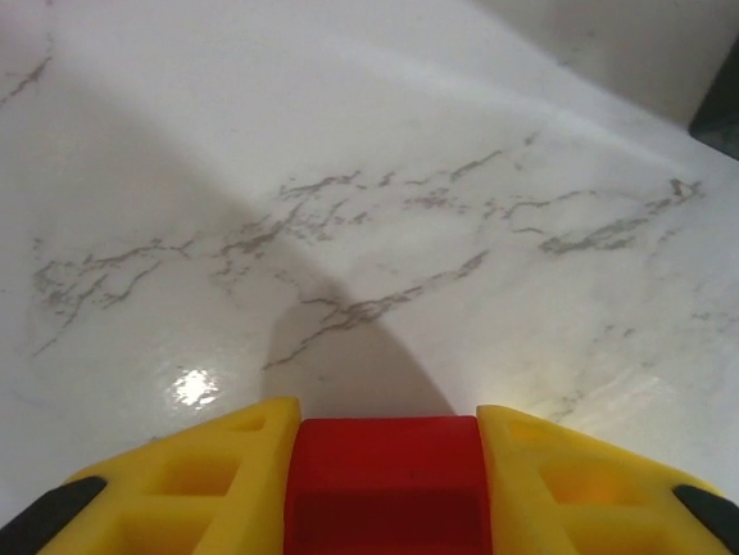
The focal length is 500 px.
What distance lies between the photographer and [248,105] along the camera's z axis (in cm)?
9.1

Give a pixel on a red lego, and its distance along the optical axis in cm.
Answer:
(384, 506), 7.8 cm

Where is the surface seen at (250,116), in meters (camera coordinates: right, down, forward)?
(-0.022, -0.029, 0.092)

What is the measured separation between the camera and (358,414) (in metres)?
0.097

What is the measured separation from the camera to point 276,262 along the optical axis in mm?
94

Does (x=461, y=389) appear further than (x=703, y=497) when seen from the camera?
Yes

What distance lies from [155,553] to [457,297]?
6.0 centimetres

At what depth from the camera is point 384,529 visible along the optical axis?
78 millimetres

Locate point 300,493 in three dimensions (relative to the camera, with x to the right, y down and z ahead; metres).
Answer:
(-0.011, 0.034, 0.079)

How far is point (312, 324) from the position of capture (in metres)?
0.095

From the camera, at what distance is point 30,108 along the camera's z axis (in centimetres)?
9.5

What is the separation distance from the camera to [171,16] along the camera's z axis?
0.091 meters

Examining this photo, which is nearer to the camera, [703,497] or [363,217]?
[703,497]

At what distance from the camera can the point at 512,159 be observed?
88mm

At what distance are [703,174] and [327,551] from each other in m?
0.090

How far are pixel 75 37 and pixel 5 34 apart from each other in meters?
0.013

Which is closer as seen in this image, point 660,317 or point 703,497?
point 703,497
